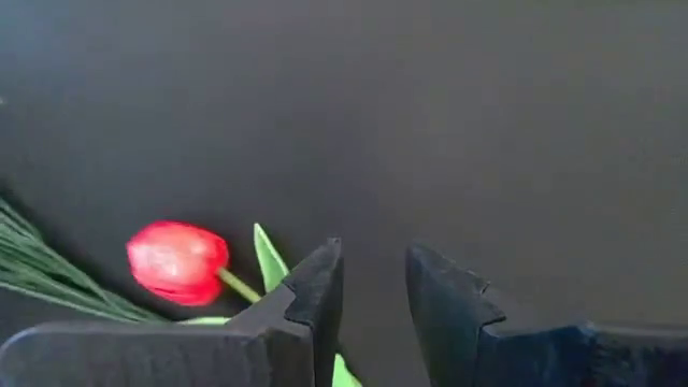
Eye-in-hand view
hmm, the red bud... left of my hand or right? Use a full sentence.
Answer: For alignment with the red bud, the direction of travel is left.
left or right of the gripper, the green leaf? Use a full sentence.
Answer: Horizontally, the green leaf is offset from the gripper to the left.
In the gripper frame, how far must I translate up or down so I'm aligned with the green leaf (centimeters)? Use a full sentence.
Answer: In the gripper's frame, the green leaf sits relative to its pointing line, up or down, at 3.7 centimeters down.
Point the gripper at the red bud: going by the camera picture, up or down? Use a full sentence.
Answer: To line up on the red bud, the camera view shows the gripper should go down.
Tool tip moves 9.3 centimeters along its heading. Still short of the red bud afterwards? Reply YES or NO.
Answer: NO.
